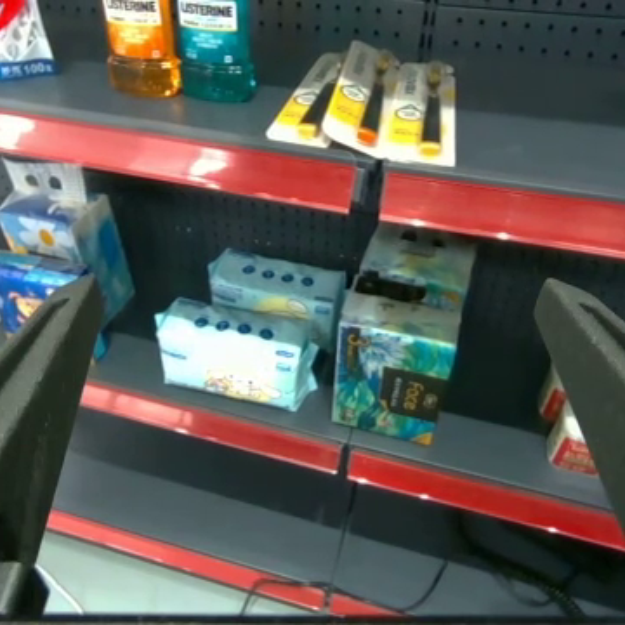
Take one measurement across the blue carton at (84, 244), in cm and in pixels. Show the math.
True size ≈ 21.2 cm
Endpoints: (19, 191), (132, 283)
Apparent size = sqrt((132 - 19)^2 + (283 - 191)^2) = 146 px
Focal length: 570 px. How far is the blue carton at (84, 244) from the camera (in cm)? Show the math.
Distance = focal length * true size / apparent size = 570 * 21.2 / 146 = 82.8 cm
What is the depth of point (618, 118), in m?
0.543
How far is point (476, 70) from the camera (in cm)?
63.4
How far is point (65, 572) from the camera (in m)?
1.068
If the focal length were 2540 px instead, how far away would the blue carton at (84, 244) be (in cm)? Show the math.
Distance = focal length * true size / apparent size = 2540 * 21.2 / 146 = 368.8 cm
